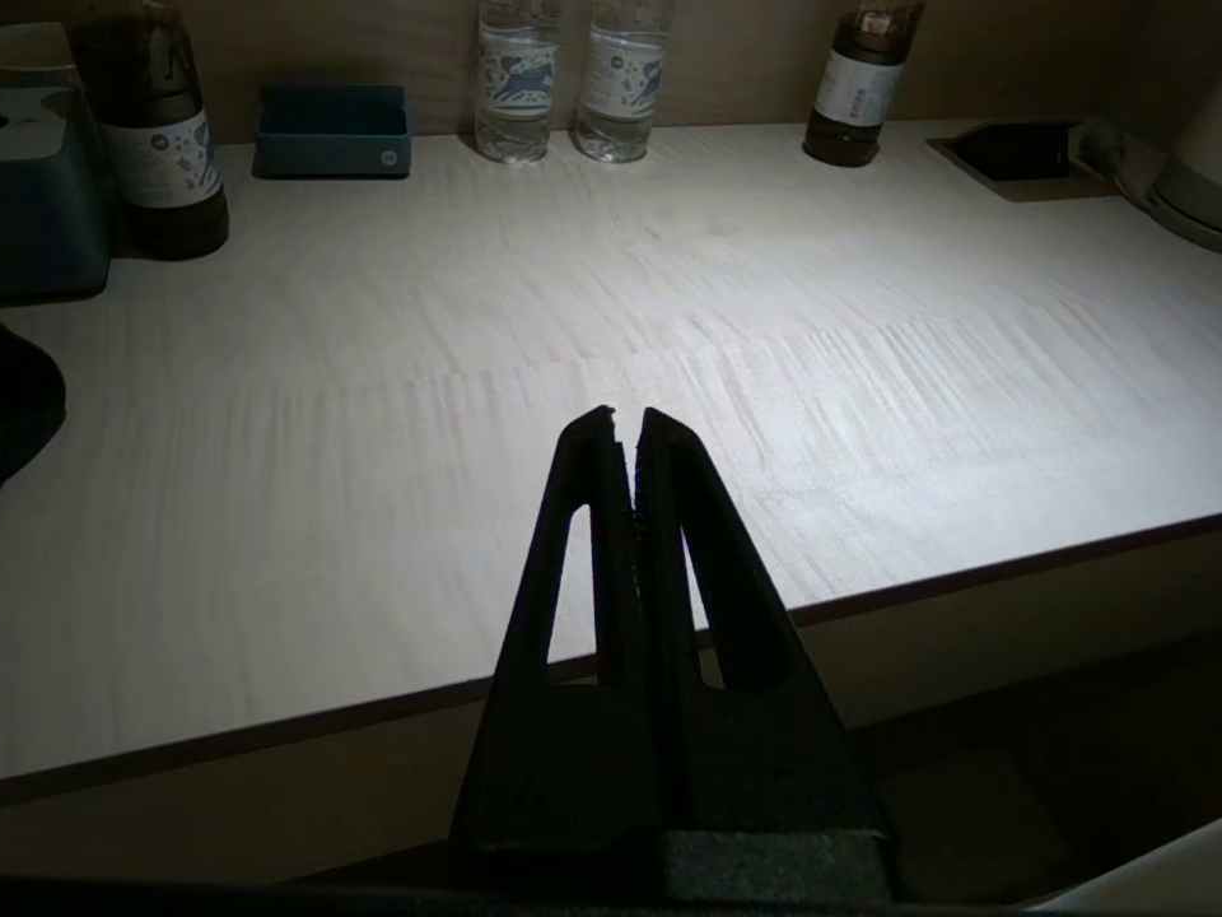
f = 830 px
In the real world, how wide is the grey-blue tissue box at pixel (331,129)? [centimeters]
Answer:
approximately 7.3 cm
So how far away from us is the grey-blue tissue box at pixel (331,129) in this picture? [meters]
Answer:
approximately 0.644 m
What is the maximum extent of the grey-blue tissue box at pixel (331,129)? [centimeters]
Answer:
approximately 11.5 cm
